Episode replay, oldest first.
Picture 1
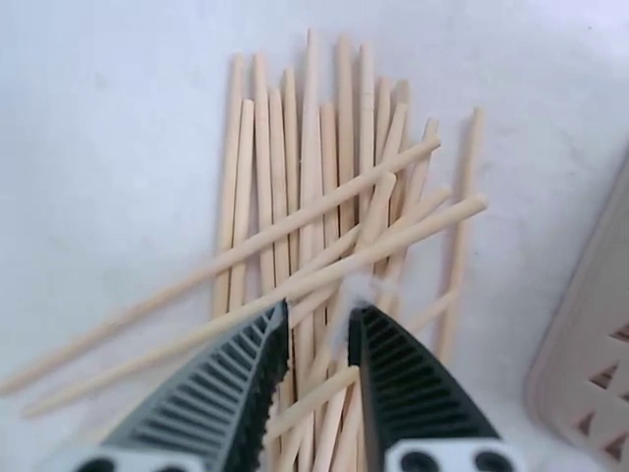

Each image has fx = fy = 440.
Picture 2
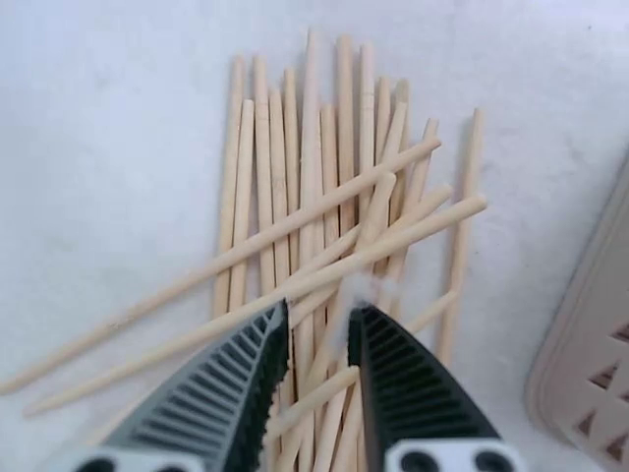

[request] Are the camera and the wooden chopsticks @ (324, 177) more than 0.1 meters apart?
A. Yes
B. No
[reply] A
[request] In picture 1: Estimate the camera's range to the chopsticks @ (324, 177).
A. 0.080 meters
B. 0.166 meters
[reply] B
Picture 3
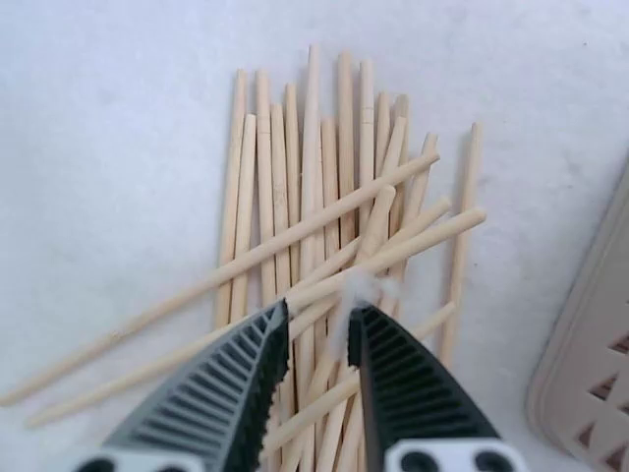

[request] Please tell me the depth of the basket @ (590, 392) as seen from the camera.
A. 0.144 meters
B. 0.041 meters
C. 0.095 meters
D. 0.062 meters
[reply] A
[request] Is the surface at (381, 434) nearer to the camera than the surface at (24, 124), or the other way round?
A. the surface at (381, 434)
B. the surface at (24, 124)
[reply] A
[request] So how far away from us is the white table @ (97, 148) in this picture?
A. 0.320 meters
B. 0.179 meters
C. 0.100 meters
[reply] B
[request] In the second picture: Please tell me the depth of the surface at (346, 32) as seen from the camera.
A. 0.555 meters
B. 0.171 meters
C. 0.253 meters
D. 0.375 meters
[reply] B
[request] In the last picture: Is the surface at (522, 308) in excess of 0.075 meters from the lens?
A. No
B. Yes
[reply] B
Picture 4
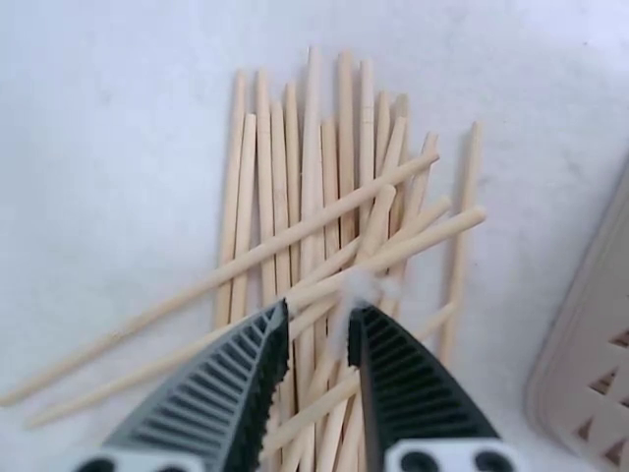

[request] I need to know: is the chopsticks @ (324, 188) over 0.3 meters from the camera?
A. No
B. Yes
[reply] A
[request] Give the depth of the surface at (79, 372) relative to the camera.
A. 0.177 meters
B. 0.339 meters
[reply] A
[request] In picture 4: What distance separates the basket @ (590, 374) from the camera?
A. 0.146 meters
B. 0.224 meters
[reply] A
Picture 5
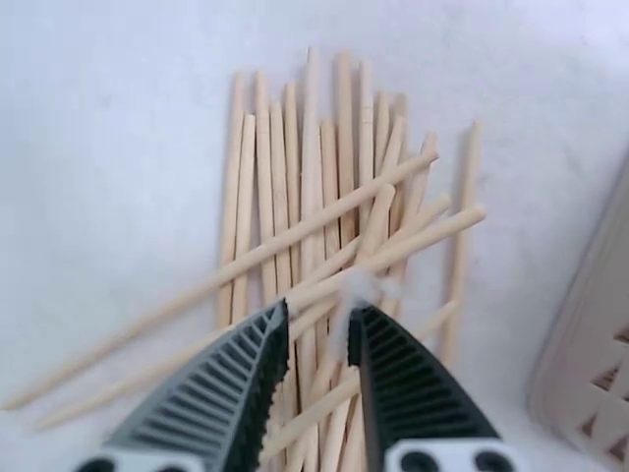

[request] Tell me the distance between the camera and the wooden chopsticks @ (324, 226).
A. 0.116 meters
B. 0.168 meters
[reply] B
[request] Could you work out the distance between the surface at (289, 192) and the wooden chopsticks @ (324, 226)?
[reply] 0.019 meters
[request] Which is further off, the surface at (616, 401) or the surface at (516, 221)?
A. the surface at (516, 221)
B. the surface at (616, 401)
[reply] A
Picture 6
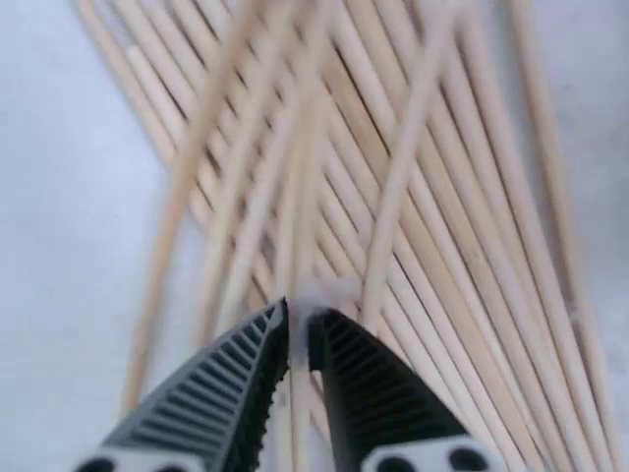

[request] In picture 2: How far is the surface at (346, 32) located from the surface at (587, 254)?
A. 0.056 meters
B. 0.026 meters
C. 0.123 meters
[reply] C
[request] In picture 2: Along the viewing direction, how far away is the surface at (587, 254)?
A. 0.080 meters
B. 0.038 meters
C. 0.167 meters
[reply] C
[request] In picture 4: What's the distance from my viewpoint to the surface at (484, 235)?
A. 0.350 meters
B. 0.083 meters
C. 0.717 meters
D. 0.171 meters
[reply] D
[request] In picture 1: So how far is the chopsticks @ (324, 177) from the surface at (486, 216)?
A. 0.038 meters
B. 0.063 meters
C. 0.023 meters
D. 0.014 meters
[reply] B
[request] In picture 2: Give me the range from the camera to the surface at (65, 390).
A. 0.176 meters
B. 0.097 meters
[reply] A
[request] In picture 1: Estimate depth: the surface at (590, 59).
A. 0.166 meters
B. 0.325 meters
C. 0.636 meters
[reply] A
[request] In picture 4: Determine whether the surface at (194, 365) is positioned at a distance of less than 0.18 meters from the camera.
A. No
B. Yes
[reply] B
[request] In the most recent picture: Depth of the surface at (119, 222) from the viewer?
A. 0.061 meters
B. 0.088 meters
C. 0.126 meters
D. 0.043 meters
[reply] C
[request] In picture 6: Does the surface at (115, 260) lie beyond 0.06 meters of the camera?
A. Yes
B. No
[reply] A
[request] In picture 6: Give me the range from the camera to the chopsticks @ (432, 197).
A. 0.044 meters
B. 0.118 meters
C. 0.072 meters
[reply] B
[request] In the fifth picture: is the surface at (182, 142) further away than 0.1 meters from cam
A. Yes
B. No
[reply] A
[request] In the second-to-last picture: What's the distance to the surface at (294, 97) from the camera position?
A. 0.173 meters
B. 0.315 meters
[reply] A
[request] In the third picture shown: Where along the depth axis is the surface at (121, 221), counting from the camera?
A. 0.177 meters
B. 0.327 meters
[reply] A
